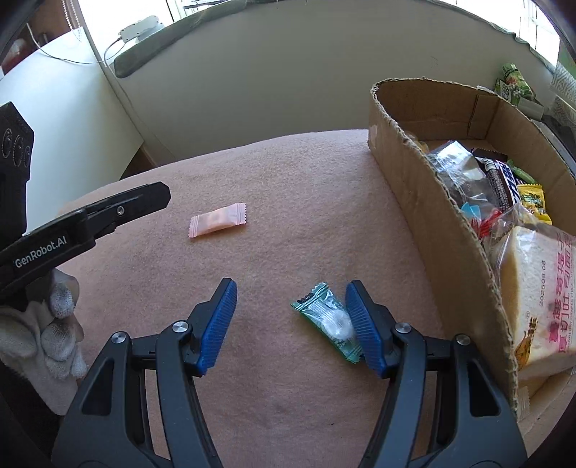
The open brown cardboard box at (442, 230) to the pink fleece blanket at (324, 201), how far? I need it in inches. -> 3.5 in
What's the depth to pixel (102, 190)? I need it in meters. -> 0.245 m
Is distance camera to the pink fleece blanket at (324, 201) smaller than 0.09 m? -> Nope
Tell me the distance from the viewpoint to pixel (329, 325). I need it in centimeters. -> 10.8 cm
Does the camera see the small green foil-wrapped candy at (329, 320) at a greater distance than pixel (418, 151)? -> Yep
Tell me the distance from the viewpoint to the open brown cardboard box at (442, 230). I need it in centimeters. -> 7.9 cm
